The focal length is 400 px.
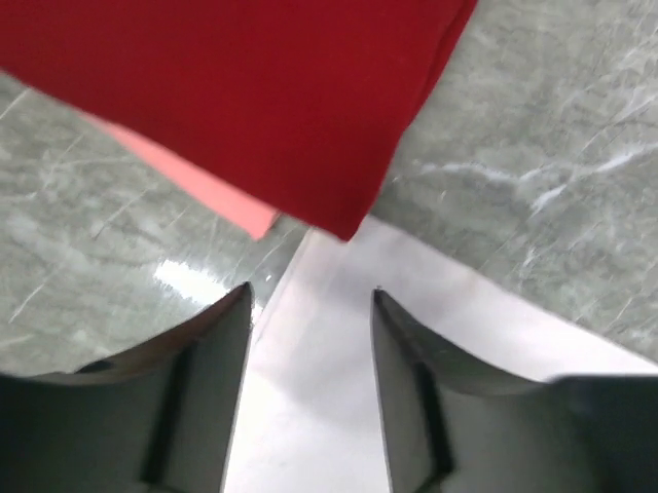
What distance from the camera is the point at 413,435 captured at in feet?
0.258

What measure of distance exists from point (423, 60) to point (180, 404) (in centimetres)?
14.8

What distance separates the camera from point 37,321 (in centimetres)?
22.7

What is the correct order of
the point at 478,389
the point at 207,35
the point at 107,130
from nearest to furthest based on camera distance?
the point at 478,389 → the point at 207,35 → the point at 107,130

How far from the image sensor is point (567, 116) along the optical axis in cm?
20.7

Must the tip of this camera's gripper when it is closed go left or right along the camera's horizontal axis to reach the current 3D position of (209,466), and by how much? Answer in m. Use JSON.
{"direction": "left", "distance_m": 0.024}

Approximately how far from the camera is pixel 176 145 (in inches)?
6.69

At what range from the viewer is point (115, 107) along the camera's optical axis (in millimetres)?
166

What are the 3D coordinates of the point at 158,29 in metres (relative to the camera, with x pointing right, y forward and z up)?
(-0.065, 0.154, 0.085)

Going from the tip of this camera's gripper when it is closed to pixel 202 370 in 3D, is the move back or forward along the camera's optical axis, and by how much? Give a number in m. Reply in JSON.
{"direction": "back", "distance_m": 0.056}

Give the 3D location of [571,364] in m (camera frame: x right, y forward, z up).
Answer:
(0.140, 0.229, -0.066)

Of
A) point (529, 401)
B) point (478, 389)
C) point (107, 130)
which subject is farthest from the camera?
point (107, 130)

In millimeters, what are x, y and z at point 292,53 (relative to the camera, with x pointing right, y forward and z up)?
(-14, 155, 76)

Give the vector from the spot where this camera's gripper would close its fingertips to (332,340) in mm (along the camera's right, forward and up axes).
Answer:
(9, 78, -34)

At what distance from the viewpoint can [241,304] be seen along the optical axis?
129mm

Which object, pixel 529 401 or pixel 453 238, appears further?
pixel 453 238

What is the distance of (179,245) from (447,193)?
147 millimetres

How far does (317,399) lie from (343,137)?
5.96 inches

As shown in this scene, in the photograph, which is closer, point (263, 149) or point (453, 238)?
point (263, 149)

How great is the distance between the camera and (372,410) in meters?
0.234

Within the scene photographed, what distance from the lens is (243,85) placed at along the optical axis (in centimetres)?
15.7

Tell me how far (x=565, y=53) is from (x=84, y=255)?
0.275 meters

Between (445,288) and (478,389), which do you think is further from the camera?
(445,288)

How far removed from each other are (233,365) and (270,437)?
13.8cm

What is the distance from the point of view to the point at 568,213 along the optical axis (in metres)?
0.215

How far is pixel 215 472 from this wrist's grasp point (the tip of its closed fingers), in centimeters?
6.5

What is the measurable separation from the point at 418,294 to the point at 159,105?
157mm
